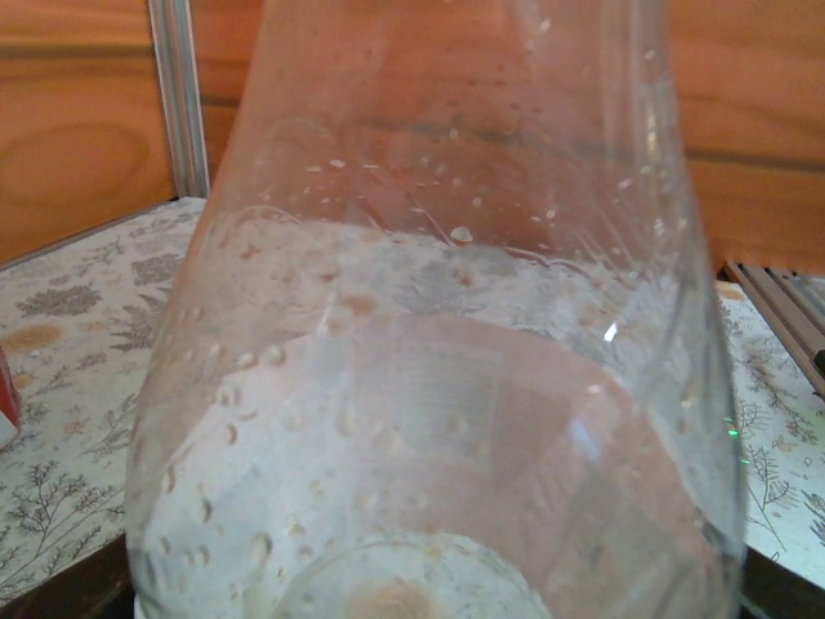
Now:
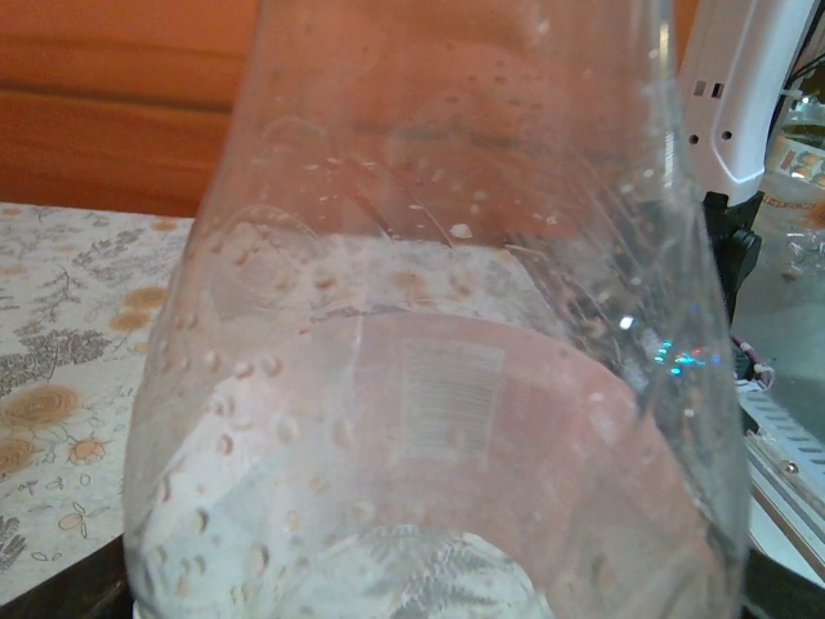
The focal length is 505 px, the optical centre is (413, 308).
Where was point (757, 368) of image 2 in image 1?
out of view
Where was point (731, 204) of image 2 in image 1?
moved
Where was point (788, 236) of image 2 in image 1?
out of view
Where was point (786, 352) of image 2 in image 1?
out of view
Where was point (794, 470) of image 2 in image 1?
out of view
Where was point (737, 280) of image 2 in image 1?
out of view
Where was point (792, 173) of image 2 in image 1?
out of view
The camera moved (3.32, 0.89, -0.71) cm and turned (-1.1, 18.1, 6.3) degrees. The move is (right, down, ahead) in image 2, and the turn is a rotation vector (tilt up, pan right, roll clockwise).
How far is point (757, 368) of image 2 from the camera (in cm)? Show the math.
Match in image 1: out of view, so can't triangulate
Depth: about 42.8 cm
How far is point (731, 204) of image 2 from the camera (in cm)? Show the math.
Match in image 1: it moved, so can't triangulate
Depth: about 31.8 cm
